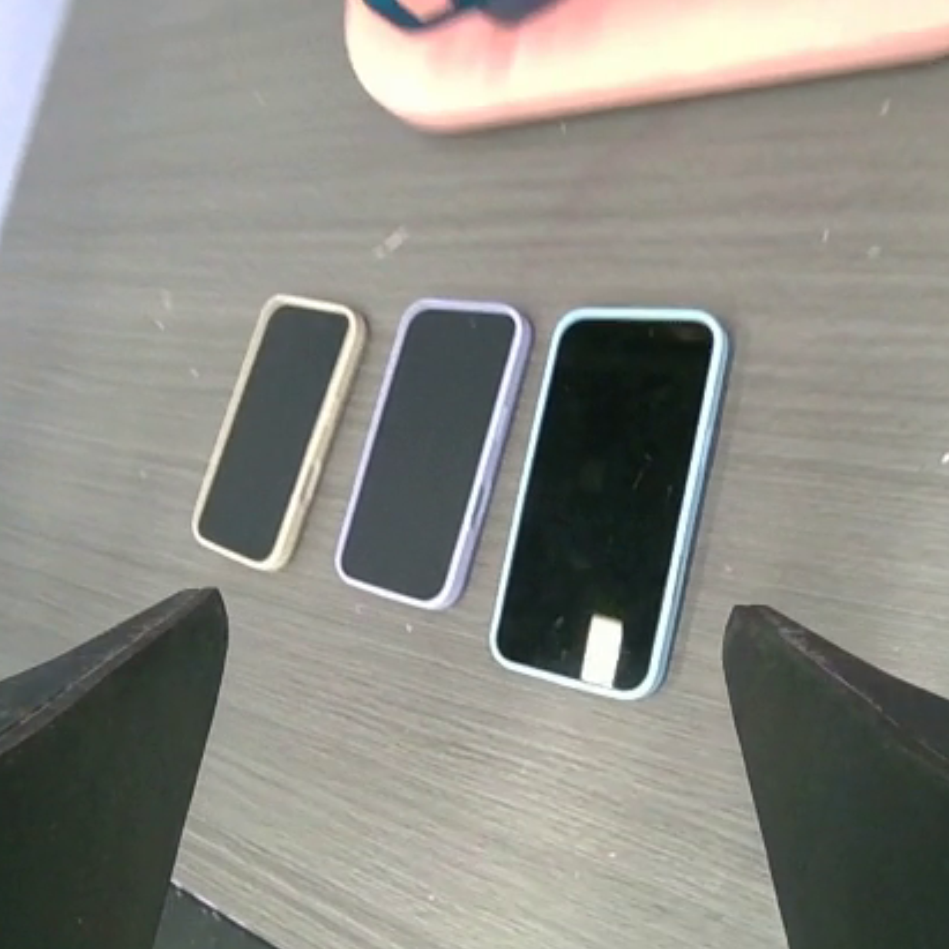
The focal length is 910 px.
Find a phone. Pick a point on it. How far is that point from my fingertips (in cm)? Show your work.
Where the fingertips would meet: pixel (468, 621), depth ≈ 14.9 cm
Phone: pixel (633, 375), depth ≈ 39.8 cm
Forward = object depth - fingertip depth = 39.8 - 14.9 = 24.9 cm
Right of the fingertips ≈ 6.8 cm
Down from the fingertips ≈ -7.8 cm
Total distance = √(forward² + right² + down²) = √(24.9² + 6.8² + (-7.8)²) = 27.0 cm
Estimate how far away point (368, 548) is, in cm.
45.3
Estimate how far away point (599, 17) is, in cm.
42.2
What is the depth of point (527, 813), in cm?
39.4
